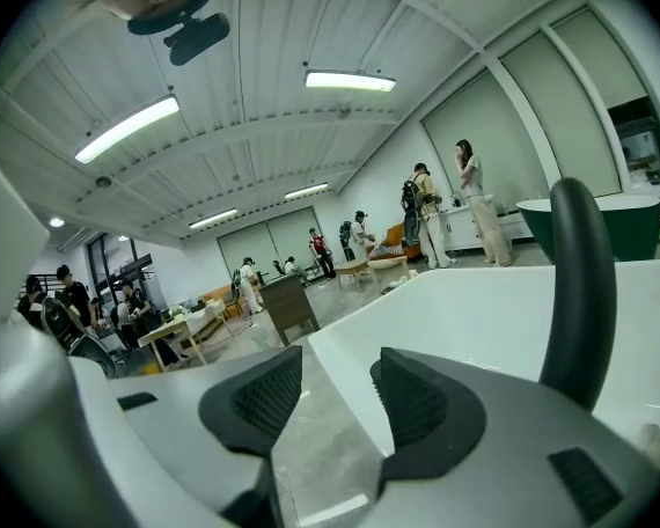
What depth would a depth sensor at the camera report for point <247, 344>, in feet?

7.8 feet

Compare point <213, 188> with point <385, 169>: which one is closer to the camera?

point <213, 188>

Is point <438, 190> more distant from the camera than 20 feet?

no

